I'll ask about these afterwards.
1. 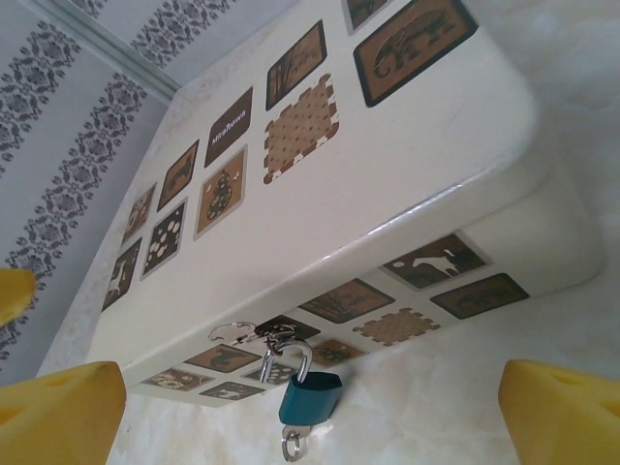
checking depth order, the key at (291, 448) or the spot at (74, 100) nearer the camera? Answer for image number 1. the key at (291, 448)
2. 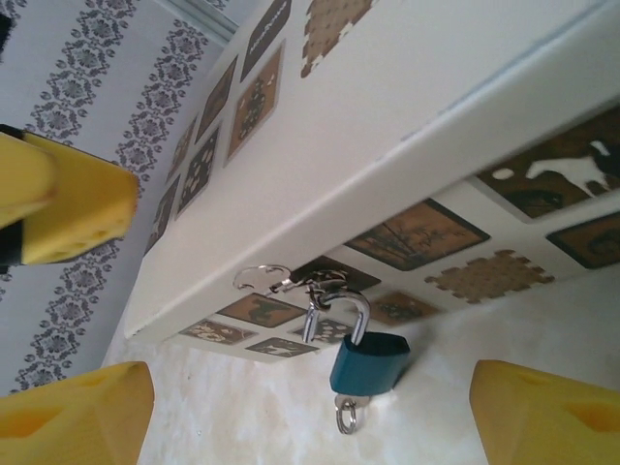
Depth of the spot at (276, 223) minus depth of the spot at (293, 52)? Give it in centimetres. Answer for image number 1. approx. -5.5 cm
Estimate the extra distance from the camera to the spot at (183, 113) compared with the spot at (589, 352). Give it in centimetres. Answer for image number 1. approx. 51.2 cm
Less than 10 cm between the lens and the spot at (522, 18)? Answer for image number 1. no
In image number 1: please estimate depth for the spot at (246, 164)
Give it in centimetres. approx. 17.2 cm
